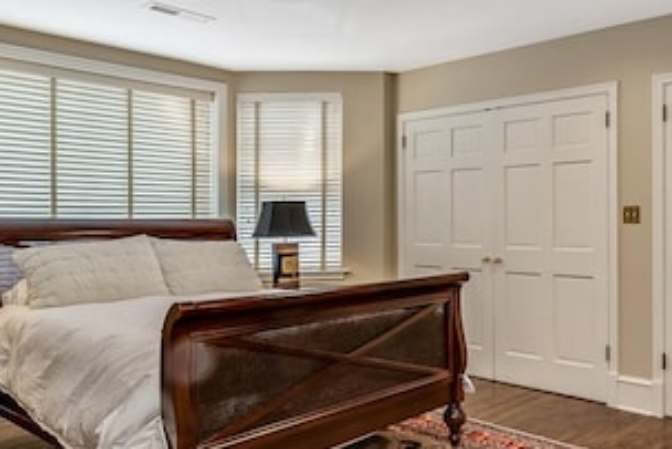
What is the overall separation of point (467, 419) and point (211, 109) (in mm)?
3092

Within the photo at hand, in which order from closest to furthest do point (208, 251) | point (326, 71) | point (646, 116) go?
point (646, 116)
point (208, 251)
point (326, 71)

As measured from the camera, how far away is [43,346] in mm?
3100

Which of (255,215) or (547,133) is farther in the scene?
(255,215)

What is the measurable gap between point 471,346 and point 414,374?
1.69 m

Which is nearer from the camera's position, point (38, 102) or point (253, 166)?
point (38, 102)

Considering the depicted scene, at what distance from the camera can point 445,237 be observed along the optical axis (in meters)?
4.90

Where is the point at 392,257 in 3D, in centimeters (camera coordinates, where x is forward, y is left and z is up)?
(530, -48, -27)

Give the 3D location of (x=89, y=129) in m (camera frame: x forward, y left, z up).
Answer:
(4.72, 1.61, 0.64)

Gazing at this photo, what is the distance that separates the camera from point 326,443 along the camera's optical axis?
276 cm

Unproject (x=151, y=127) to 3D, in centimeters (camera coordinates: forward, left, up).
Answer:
(499, 129, 70)

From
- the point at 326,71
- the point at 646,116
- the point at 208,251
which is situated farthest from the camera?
the point at 326,71

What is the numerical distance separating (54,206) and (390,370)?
8.66ft

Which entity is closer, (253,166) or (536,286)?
(536,286)

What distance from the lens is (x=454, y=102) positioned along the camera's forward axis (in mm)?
4817

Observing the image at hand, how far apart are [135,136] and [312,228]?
1398mm

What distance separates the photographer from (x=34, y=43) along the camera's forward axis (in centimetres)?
447

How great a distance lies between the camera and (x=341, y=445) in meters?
2.90

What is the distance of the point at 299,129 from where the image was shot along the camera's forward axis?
5313 mm

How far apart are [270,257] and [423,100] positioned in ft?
5.67

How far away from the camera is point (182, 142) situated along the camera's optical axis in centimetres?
515

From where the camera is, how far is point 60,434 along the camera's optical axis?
111 inches

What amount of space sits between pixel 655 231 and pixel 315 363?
87.4 inches
